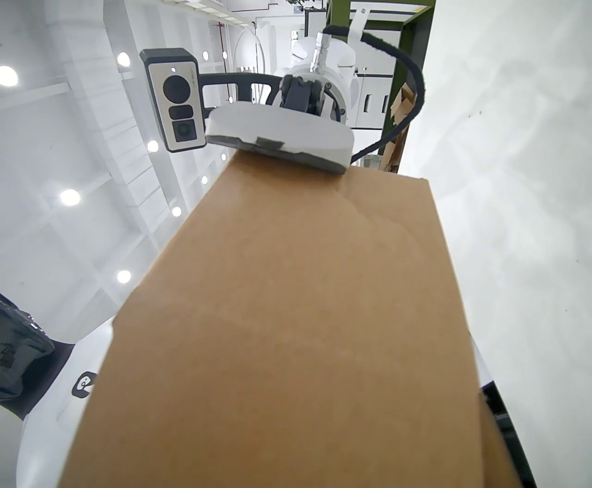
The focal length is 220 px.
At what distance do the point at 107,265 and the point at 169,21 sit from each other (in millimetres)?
4596

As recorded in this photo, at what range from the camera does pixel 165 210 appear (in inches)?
177.16

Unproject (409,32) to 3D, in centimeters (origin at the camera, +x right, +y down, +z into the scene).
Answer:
(39.2, -68.1, 71.6)

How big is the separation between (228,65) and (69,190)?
15.212 feet

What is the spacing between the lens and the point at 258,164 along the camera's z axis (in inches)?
3.07

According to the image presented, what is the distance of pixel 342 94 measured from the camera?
192mm

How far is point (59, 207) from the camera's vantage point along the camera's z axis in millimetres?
2872

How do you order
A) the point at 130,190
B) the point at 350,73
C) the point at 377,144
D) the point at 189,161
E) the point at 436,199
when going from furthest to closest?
the point at 189,161
the point at 130,190
the point at 436,199
the point at 350,73
the point at 377,144

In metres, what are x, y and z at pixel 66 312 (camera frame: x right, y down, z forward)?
(-3.425, 1.245, 2.963)

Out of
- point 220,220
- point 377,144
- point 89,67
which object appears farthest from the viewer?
point 89,67

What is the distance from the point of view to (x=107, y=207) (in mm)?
3536

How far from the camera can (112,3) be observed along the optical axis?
2850mm

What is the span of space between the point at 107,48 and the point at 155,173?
2.040 metres

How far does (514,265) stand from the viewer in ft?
0.758

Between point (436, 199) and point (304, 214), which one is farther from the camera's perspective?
point (436, 199)

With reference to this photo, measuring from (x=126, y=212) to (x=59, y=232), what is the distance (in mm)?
1065

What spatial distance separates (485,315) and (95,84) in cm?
471.8

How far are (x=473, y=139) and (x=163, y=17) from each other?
5.657m

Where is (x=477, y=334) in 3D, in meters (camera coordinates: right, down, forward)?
(0.252, 0.147, 0.288)

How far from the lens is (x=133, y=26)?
320.0 centimetres

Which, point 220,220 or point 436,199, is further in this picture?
point 436,199

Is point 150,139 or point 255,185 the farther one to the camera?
point 150,139

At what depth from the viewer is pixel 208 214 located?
63 millimetres
